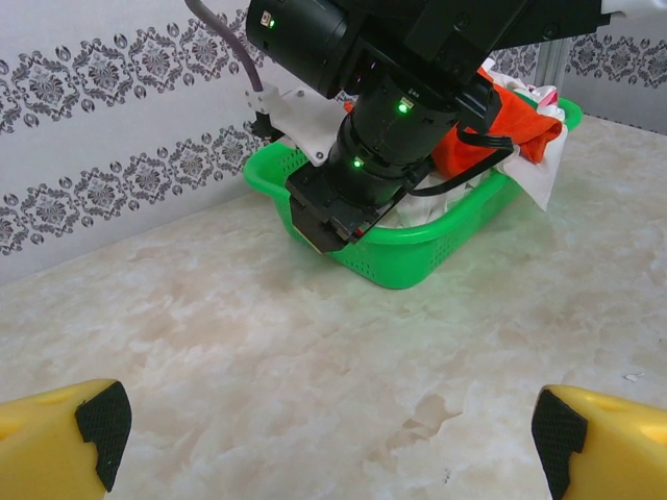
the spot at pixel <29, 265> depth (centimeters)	51
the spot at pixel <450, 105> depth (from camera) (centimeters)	21
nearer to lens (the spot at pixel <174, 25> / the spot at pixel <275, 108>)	spot at pixel <275, 108>
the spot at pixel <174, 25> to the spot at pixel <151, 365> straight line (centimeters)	38
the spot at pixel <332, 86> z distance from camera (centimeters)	23
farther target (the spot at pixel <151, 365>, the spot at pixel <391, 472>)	spot at pixel <151, 365>
